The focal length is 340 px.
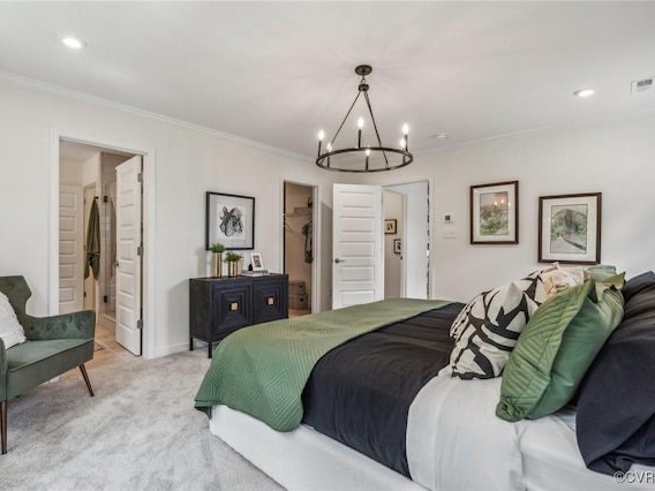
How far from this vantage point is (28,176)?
2626 mm

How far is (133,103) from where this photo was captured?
3066 mm

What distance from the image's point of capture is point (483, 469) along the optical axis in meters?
1.01

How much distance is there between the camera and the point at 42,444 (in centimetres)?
189

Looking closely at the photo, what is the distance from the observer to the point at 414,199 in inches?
247

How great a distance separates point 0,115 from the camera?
2507 millimetres

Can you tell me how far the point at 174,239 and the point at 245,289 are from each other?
2.96 ft

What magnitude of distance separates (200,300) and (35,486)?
199 cm

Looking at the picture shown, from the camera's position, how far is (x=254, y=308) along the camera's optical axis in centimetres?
370

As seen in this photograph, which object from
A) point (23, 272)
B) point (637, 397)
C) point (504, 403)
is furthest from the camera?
point (23, 272)

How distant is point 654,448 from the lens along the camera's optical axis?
87cm

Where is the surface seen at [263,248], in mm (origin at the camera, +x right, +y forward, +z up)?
(-834, 4421, -36)

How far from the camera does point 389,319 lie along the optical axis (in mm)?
2120

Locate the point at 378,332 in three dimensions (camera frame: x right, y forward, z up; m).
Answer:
(0.28, 1.91, -0.48)

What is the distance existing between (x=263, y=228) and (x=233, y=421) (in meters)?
2.88

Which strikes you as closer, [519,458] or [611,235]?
[519,458]

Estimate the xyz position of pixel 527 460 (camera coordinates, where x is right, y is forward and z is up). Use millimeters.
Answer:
(560, 982, -603)

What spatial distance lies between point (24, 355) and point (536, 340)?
2.74 meters

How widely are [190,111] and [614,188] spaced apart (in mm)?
4200

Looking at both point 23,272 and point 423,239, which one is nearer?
point 23,272

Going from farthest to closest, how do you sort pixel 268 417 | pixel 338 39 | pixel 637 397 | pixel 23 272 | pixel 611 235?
pixel 611 235, pixel 23 272, pixel 338 39, pixel 268 417, pixel 637 397

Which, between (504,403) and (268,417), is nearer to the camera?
(504,403)

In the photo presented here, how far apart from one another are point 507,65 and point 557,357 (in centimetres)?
224
